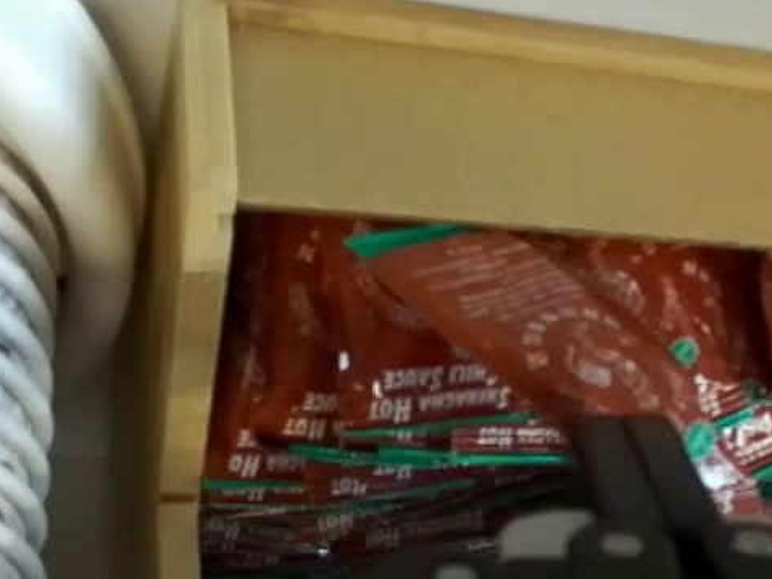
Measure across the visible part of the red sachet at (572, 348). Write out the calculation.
Physical size ≈ 2.3 cm
Endpoints: (531, 401), (608, 303)
Apparent size = √((608 - 531)² + (401 - 303)²) = 125 px
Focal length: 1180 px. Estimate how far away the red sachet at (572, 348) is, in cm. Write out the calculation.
Depth = focal length × physical size / apparent size = 1180 × 2.3 / 125 = 21.7 cm
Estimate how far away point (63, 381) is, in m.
0.27
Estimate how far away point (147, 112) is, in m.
0.24
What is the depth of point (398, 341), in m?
0.21
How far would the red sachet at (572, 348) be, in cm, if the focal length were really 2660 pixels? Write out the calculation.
Depth = focal length × physical size / apparent size = 2660 × 2.3 / 125 = 48.9 cm
